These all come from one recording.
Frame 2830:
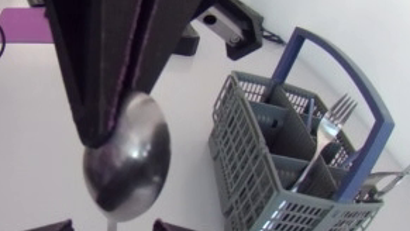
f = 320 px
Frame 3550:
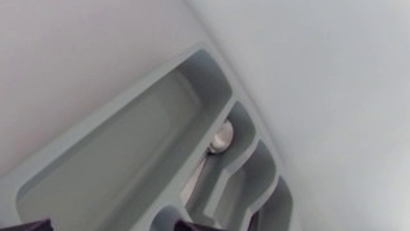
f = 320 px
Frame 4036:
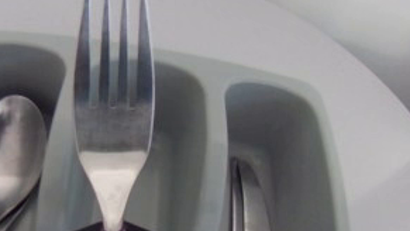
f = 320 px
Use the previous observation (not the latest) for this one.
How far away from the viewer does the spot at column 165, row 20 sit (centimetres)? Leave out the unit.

51.4

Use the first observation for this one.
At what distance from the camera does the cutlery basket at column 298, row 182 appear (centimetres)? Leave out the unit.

33.2

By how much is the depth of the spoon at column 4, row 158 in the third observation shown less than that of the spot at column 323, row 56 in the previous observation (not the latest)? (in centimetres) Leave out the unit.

50.0

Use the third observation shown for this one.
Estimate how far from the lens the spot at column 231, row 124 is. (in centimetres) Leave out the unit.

18.8

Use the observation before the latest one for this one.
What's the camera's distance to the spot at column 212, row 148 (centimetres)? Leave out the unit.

41.6

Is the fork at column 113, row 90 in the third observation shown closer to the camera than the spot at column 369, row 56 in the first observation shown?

Yes.

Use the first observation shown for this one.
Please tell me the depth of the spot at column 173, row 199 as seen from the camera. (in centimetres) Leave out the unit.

37.6

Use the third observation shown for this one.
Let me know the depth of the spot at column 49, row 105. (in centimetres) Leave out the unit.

15.1

